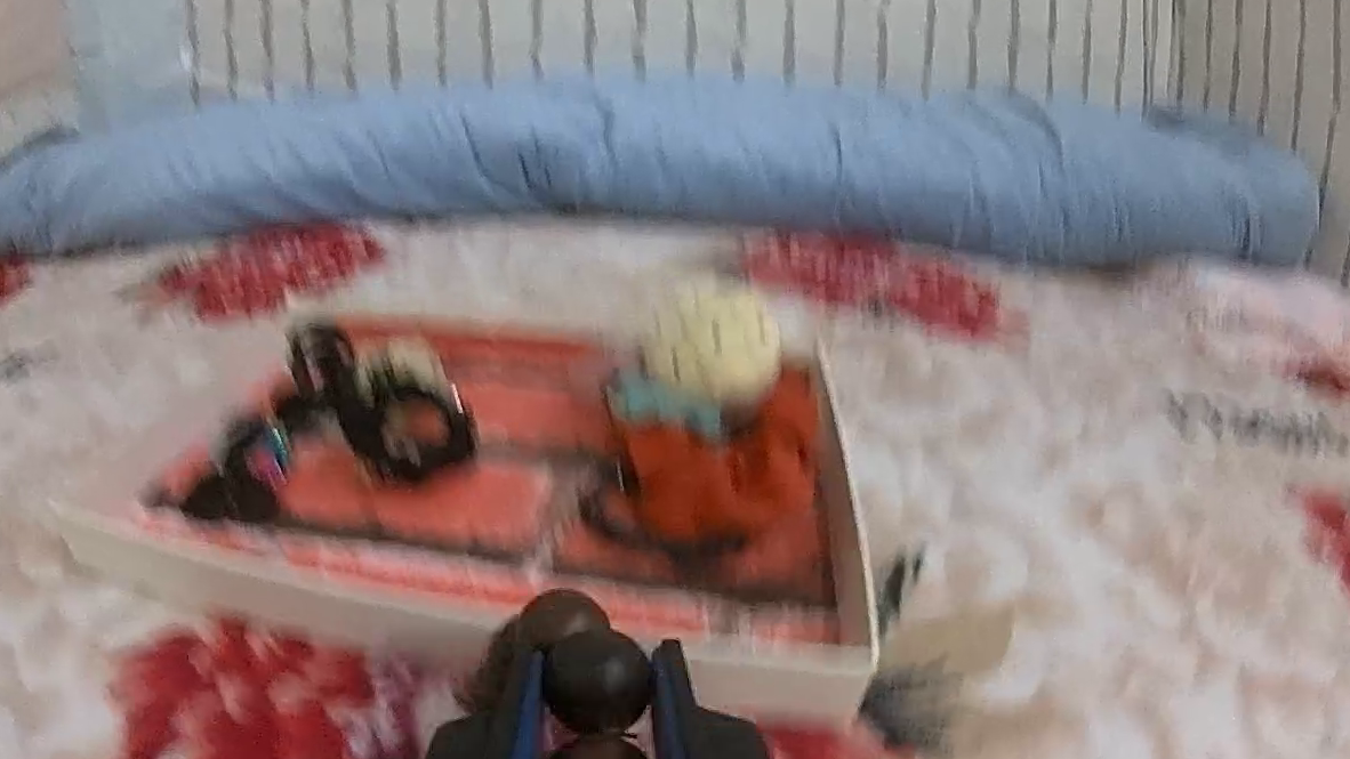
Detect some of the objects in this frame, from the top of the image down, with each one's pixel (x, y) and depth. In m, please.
orange scrunchie: [686, 487]; 0.263 m
shallow white box: [372, 615]; 0.222 m

